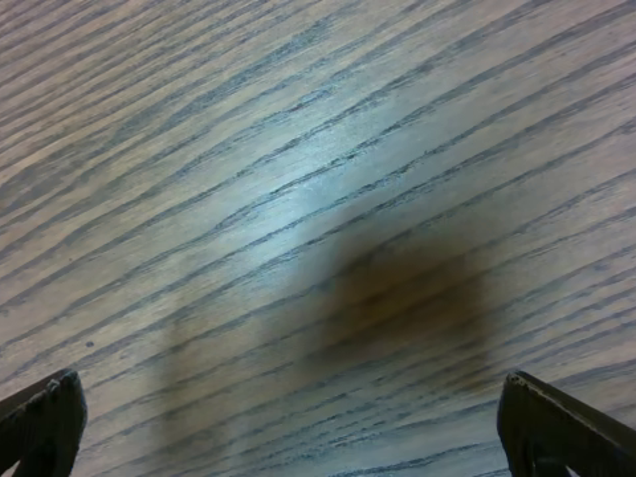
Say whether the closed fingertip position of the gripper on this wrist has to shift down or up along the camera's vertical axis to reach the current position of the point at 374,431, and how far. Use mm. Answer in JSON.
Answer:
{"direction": "down", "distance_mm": 22}

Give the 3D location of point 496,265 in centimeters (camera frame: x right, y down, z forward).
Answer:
(5.0, 0.8, 12.4)

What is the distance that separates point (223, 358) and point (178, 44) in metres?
0.099

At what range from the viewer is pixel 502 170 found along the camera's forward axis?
12.4 cm

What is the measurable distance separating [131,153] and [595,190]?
13.6 cm

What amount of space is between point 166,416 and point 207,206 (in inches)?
2.68

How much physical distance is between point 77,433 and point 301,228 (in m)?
0.076

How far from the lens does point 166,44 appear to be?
131 mm

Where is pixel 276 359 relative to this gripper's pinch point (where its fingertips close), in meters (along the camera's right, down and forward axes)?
(-0.006, 0.002, 0.035)

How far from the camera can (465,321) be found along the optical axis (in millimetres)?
125

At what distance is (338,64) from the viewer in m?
0.127

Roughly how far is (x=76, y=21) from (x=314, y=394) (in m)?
0.141

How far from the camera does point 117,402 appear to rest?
0.134 meters

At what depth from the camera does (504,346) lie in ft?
0.409

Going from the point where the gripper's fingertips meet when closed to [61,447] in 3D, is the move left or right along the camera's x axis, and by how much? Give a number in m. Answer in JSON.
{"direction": "left", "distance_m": 0.045}

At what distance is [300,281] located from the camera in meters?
0.129

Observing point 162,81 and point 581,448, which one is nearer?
point 581,448

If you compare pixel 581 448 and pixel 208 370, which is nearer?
pixel 581 448

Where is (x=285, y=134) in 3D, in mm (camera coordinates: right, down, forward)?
(-10, -31, 129)

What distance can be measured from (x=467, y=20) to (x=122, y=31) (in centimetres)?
10.5

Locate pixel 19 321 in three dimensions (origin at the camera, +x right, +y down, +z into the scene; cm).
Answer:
(-10.0, 2.8, 13.7)

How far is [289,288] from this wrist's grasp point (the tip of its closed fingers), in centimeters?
4.0

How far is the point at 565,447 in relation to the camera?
76mm

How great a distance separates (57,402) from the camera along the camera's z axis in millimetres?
81
